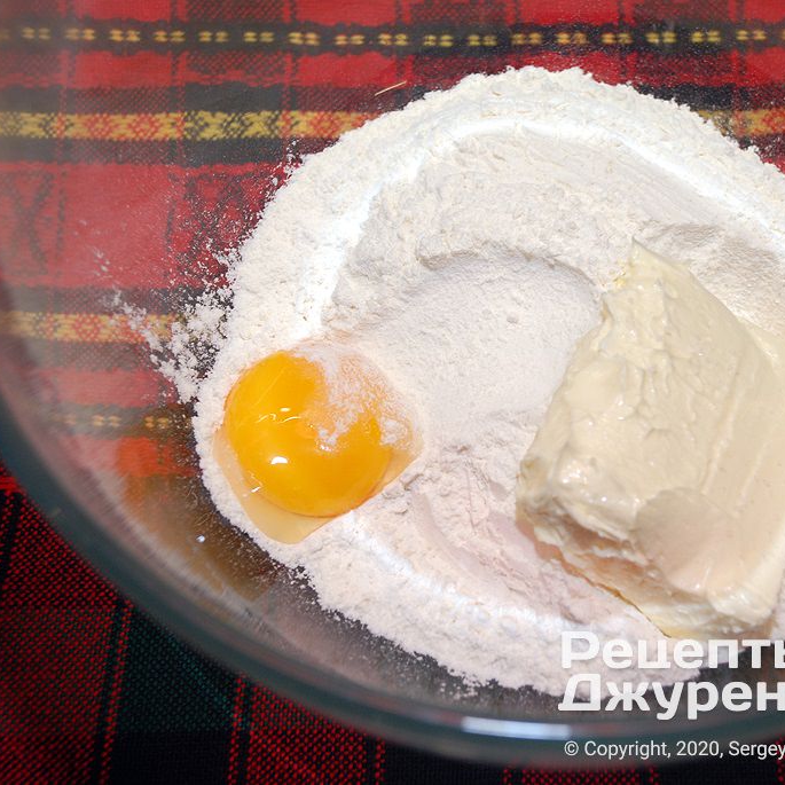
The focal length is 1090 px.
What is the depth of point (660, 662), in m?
0.236
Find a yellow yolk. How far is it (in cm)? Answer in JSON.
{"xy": [309, 439], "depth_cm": 25.1}
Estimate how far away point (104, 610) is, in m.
0.258
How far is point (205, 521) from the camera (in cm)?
25.2
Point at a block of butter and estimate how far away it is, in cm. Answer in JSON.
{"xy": [680, 455], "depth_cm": 22.8}
